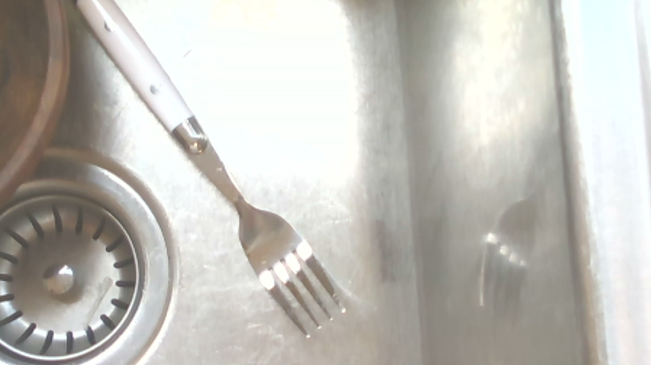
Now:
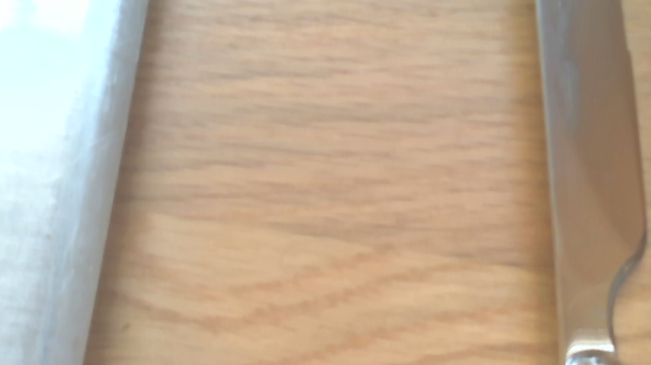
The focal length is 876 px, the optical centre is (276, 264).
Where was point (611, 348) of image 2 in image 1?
out of view
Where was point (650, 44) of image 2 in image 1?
out of view
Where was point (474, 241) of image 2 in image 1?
out of view
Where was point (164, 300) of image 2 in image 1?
out of view
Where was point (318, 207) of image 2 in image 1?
out of view
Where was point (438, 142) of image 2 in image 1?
out of view
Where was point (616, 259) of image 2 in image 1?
out of view
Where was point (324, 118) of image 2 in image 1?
out of view
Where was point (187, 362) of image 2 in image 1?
out of view
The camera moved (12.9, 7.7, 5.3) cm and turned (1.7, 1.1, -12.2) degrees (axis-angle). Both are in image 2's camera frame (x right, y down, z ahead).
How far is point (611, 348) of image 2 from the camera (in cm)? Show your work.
In image 1: out of view, so can't triangulate
Depth by eye ≈ 15.0 cm
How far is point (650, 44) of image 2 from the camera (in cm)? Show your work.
In image 1: out of view, so can't triangulate
Depth by eye ≈ 15.7 cm
